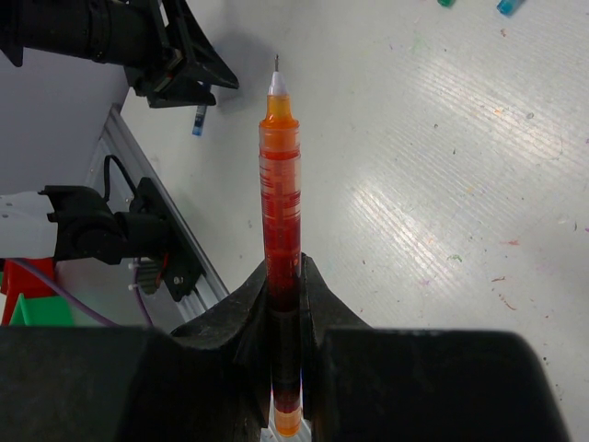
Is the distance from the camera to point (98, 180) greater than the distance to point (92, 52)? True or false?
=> true
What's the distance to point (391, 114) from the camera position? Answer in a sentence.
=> It's roughly 12.1 inches from the lens.
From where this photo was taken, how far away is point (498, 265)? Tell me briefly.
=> Somewhere near 9.9 inches.
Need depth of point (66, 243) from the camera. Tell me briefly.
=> 15.5 inches.
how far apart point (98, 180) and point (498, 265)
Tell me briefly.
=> roughly 27.0 inches
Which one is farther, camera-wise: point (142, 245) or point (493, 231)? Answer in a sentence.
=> My answer is point (142, 245).
